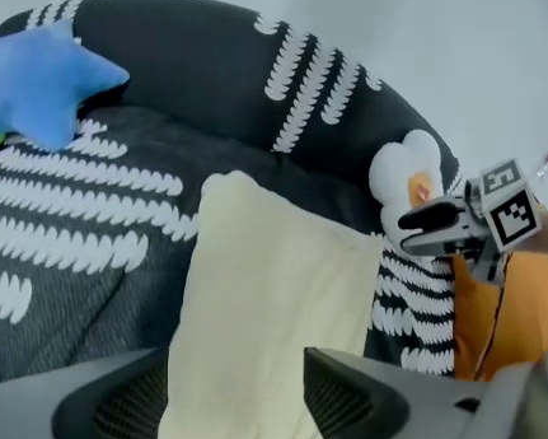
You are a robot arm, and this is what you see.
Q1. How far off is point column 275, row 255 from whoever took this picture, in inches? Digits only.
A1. 9.3

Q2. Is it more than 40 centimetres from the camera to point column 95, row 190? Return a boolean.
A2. false

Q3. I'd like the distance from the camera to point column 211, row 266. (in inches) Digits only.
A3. 7.5

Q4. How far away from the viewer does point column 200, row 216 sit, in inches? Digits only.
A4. 8.8

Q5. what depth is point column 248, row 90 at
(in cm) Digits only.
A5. 38.6

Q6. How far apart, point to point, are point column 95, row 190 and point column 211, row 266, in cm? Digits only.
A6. 19.2

